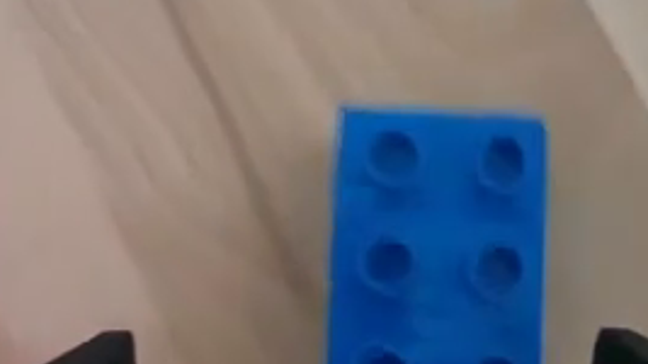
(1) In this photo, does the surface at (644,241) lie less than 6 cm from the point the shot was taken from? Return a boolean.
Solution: False
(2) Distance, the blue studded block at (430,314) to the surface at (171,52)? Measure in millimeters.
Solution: Approx. 67 mm
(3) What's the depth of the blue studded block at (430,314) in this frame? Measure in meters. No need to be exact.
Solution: Approx. 0.12 m
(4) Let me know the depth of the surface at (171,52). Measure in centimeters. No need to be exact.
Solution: Approx. 14 cm
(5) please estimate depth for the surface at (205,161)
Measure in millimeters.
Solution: Approx. 140 mm
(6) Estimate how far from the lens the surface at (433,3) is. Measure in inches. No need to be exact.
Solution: Approx. 6 in
